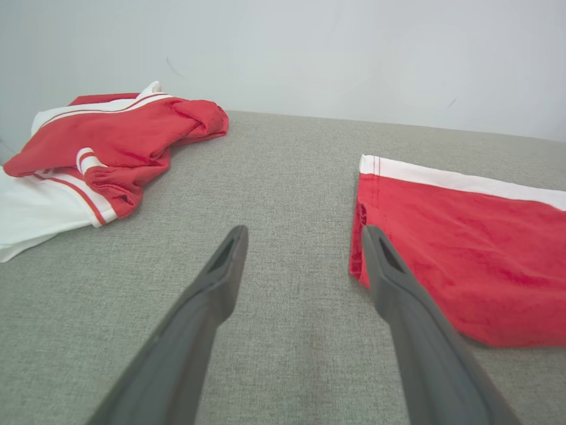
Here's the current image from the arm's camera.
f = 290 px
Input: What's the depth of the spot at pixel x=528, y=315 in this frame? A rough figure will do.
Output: 157mm
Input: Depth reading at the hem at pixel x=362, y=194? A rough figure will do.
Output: 243mm
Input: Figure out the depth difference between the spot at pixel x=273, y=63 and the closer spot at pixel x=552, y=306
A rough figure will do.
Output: 385mm
